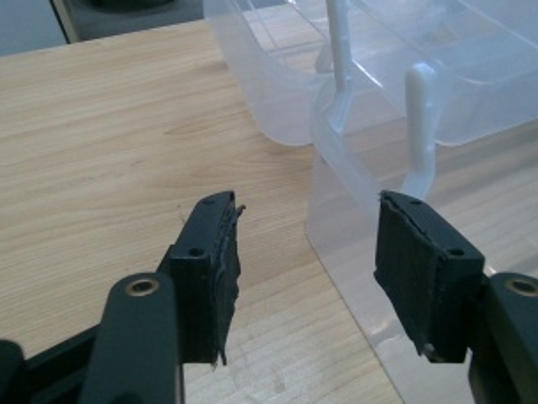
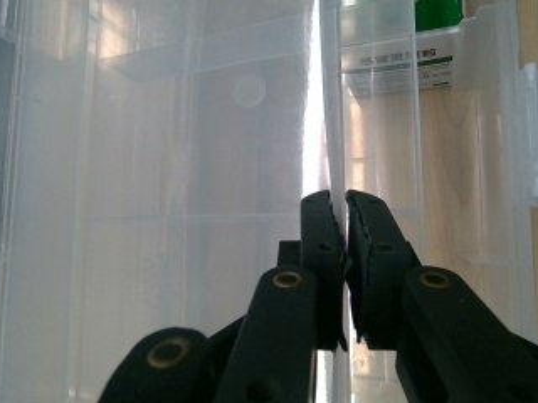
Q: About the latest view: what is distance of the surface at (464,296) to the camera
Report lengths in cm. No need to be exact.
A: 6cm
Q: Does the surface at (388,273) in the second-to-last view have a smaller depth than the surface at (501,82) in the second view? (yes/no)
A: yes
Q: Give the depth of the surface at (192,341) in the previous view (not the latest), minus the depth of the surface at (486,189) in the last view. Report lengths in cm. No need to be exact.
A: -17cm
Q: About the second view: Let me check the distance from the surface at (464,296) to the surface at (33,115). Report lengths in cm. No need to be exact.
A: 31cm
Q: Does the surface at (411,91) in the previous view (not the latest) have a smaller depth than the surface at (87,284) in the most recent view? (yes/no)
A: yes
